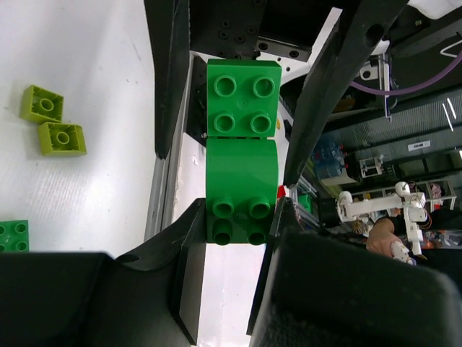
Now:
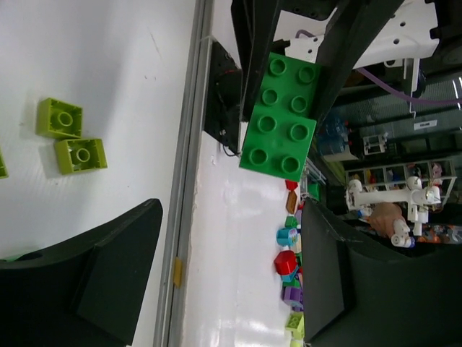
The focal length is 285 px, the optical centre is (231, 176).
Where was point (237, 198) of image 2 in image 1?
hidden
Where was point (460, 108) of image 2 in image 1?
[452, 128]
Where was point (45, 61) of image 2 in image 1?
[31, 57]
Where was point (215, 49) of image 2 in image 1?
[196, 62]
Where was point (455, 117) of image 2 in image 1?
[448, 137]
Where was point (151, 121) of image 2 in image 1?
[132, 119]
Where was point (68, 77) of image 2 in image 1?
[52, 73]
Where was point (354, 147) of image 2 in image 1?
[350, 169]
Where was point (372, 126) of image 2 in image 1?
[367, 149]
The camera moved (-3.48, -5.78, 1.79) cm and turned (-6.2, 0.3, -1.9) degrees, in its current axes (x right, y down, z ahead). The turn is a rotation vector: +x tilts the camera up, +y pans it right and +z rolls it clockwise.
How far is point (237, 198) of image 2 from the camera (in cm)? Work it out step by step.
In image 1: hidden, so can't triangulate
Estimated depth: about 55.0 cm
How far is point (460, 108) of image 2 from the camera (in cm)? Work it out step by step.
In image 1: (452, 128)
Lens distortion: small
With the camera's turn undone = (452, 128) rotated by (6.2, -0.3, 1.9) degrees = (457, 103)
Parallax in y = 103 - 108 = -5 px, too small to triangulate
Estimated depth: about 397.0 cm
